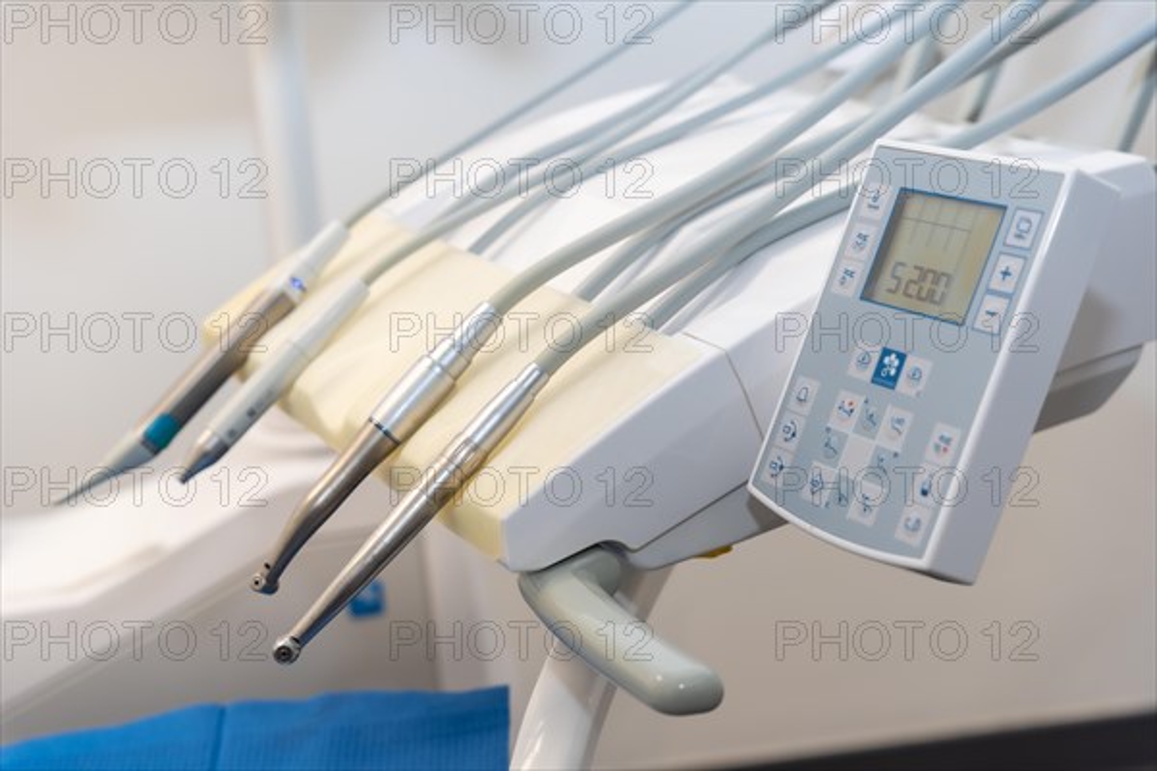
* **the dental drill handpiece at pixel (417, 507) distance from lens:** 641 mm
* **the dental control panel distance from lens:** 610 mm
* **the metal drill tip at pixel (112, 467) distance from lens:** 807 mm
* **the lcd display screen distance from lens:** 624 mm
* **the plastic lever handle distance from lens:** 585 mm
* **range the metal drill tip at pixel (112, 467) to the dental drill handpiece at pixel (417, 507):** 227 mm
